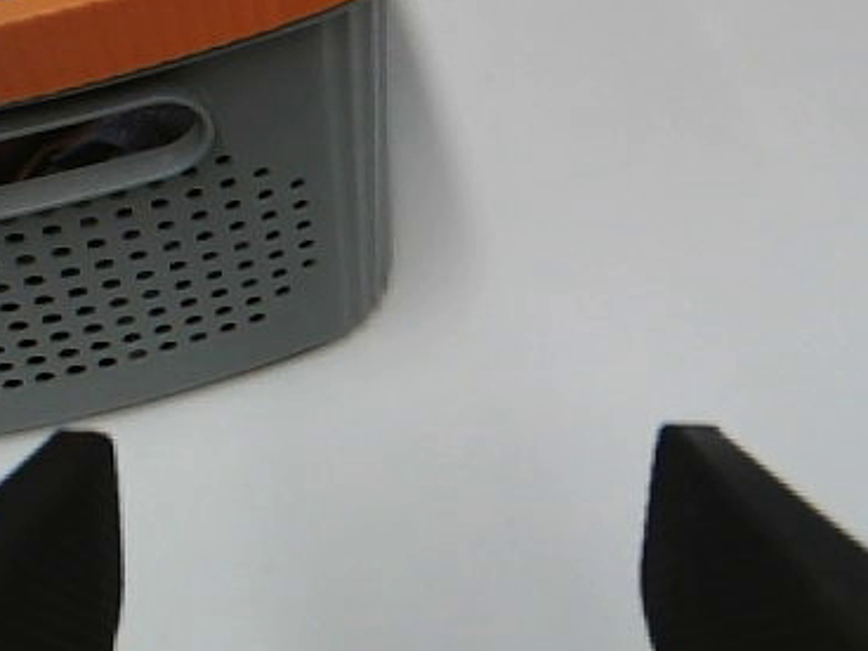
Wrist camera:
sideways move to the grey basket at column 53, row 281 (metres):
left: 0.093
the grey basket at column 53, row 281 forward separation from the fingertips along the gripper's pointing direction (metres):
0.215
